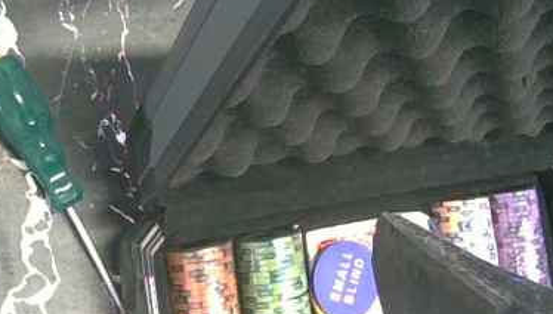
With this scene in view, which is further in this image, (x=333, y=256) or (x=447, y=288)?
(x=333, y=256)

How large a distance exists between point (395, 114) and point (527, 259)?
18.5 cm

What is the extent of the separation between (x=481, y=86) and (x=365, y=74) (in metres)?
0.092

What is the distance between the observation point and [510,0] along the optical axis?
25.1cm

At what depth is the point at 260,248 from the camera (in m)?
0.356

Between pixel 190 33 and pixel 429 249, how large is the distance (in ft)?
0.479

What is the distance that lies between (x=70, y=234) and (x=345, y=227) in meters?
0.167

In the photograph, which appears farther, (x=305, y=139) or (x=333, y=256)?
(x=333, y=256)

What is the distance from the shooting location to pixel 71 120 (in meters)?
0.351

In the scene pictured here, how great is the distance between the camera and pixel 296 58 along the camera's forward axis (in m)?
0.250

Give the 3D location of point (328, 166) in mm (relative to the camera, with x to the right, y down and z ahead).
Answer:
(28, 5, 364)

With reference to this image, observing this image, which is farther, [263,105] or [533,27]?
[533,27]

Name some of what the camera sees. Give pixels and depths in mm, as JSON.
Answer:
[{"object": "green-handled screwdriver", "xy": [28, 131], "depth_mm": 317}]

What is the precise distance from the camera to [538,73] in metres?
0.362

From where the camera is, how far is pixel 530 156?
448 mm

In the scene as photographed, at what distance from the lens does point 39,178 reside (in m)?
0.325

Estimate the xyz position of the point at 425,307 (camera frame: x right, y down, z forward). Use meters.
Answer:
(0.027, 0.027, 0.122)

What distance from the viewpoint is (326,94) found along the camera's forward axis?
0.289 metres
